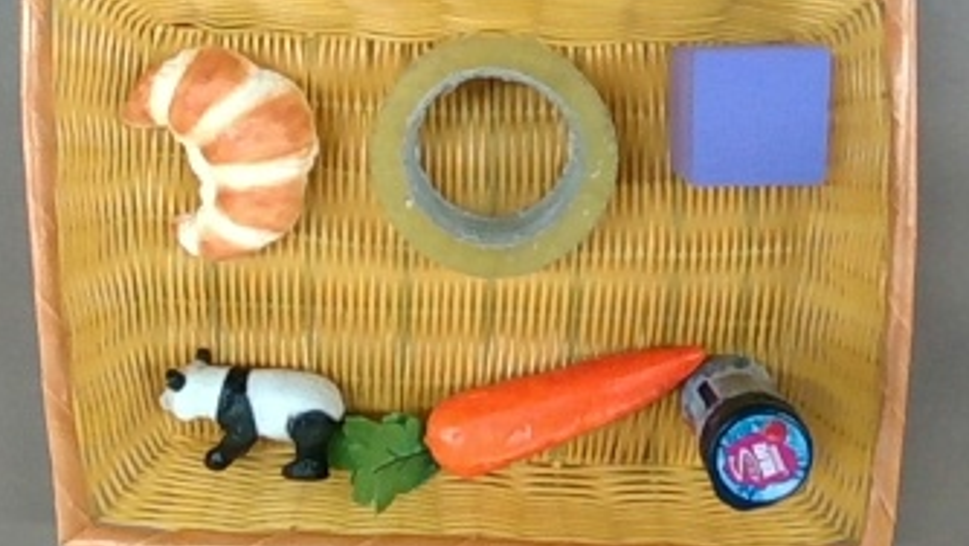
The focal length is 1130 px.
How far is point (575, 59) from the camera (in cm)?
56.1
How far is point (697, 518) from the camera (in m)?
0.558
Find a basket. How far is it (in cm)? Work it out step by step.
Location: (793, 277)
Edge pixels: (33, 245), (912, 272)
Size in pixels = √((912 − 33)² + (272 − 245)²) = 879 px
True size ≈ 39.9 cm
Depth = focal length × true size / size in pixels = 1130 × 39.9 / 879 = 51.3 cm
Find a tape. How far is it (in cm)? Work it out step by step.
Location: (477, 245)
Edge pixels: (409, 241), (579, 70)
Size in pixels = √((579 − 409)² + (241 − 70)²) = 241 px
True size ≈ 11.0 cm
Depth = focal length × true size / size in pixels = 1130 × 11.0 / 241 = 51.6 cm
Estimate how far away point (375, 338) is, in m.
0.578
